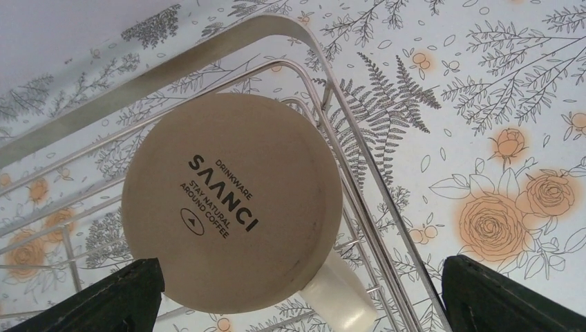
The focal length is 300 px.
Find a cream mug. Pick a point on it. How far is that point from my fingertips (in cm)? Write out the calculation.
Where the fingertips would meet: at (299, 273), depth ≈ 9.5 cm
Cream mug: at (233, 189), depth ≈ 11.4 cm
Forward = object depth - fingertip depth = 11.4 - 9.5 = 1.9 cm
Right of the fingertips ≈ -2.5 cm
Down from the fingertips ≈ -2.5 cm
Straight-line distance = √(forward² + right² + down²) = √(1.9² + (-2.5)² + (-2.5)²) = 4.0 cm
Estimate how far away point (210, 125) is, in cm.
11.9
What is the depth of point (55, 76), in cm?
27.1
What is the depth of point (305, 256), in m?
0.109
